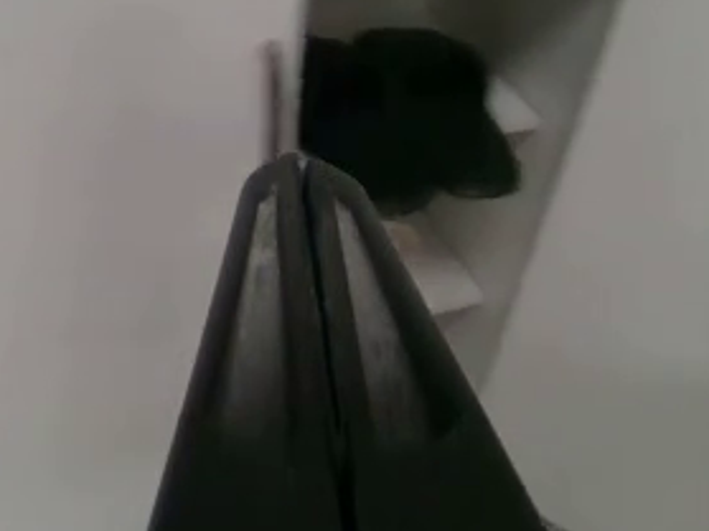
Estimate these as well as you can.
**How much farther off is the spot at pixel (649, 389) than the spot at pixel (290, 138)?
[a] 22 in [b] 10 in**
[b]

**The closed door seen at (59, 262) vs the spot at pixel (387, 163): is the first one nearer the camera?
[a] Yes [b] No**
[a]

**Kindly provide the distance between the spot at pixel (542, 369) and the closed door seen at (59, 262).
[a] 19 in [b] 13 in**
[a]

**Looking at this photo, what's the depth of the spot at pixel (524, 290)?
[a] 64 in [b] 31 in [c] 15 in**
[b]

